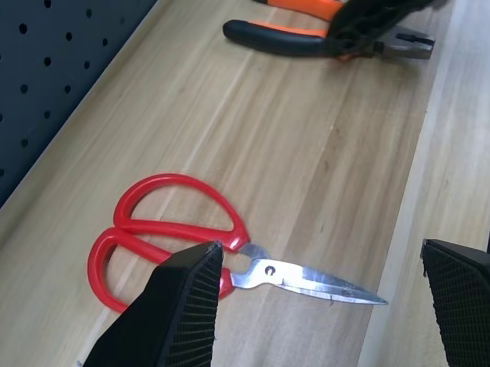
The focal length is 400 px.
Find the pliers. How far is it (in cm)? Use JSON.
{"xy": [399, 42], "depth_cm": 27.5}
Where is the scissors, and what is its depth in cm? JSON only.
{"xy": [304, 280], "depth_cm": 22.4}
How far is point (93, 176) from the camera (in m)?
0.259
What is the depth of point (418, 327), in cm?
21.4
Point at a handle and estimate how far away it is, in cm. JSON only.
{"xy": [233, 239], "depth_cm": 22.8}
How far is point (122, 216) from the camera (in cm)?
23.4
